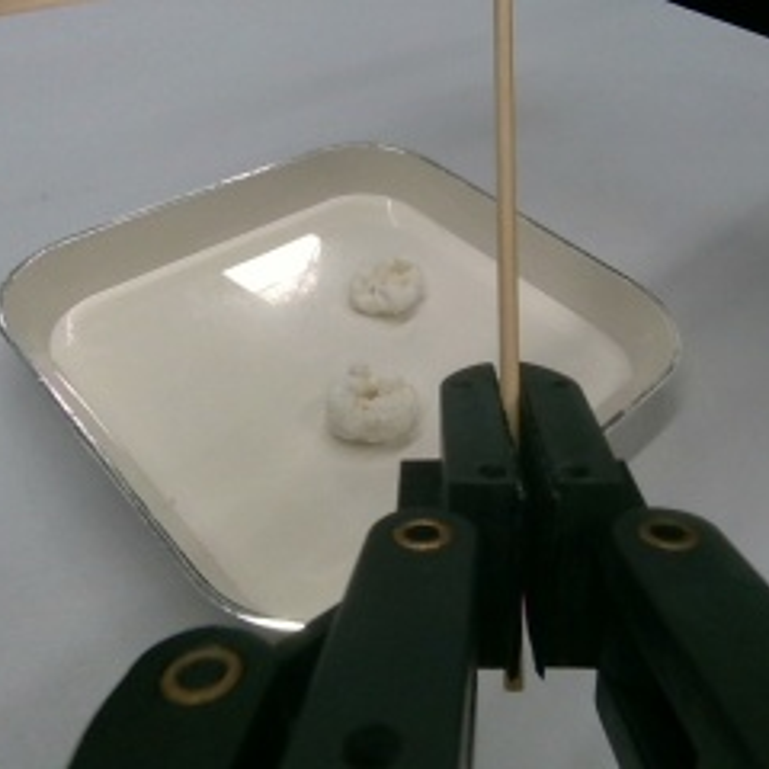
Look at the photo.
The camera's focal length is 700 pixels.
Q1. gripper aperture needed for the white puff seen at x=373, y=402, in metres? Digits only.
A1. 0.023

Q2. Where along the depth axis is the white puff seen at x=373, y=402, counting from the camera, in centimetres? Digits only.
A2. 17.8

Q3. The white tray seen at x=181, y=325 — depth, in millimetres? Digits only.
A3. 208

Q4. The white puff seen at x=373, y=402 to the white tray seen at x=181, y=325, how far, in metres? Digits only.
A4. 0.070

